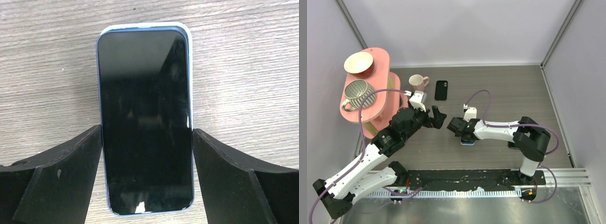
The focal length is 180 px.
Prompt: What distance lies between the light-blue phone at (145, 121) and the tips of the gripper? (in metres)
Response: 0.01 m

